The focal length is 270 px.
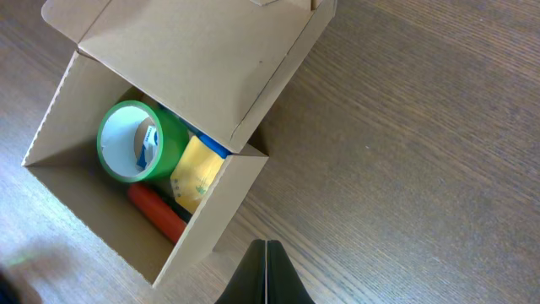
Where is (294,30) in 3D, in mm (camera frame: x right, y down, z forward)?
(21, -97, 219)

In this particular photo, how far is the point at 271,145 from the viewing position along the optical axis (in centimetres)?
30.5

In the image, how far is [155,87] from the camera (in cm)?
23.4

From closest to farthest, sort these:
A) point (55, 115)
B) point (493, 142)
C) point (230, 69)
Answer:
point (230, 69)
point (493, 142)
point (55, 115)

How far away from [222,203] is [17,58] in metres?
0.435

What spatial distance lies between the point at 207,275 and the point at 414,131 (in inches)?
10.95

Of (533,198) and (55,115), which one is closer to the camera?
(533,198)

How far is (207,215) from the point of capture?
236mm

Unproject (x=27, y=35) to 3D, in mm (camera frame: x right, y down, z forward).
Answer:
(-371, -179, 420)

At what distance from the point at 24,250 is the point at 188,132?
0.334 m

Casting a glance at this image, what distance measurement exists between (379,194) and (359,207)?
24 millimetres

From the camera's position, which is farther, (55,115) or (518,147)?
(55,115)

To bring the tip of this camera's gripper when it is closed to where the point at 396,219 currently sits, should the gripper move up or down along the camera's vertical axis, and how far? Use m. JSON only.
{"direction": "down", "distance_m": 0.033}

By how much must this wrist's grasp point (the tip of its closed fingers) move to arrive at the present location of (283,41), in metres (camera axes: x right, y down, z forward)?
(0.013, -0.123, 0.125)

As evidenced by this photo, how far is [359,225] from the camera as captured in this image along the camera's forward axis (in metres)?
0.277

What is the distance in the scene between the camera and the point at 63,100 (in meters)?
0.268

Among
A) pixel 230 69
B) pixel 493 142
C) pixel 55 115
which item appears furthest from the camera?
pixel 55 115

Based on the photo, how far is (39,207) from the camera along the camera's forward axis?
404 mm

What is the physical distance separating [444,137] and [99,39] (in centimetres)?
33.6

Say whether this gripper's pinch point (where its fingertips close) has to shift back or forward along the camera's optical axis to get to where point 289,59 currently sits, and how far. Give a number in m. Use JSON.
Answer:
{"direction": "forward", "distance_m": 0.128}

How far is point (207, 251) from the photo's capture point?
1.012 feet

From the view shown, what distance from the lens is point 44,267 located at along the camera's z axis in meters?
0.398

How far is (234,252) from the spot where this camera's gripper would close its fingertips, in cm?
23.7

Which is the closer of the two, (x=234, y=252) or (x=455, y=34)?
(x=455, y=34)

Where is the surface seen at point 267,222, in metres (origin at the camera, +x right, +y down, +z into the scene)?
(-0.001, 0.079, 0.304)

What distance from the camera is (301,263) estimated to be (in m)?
0.292

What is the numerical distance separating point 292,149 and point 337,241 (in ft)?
0.347
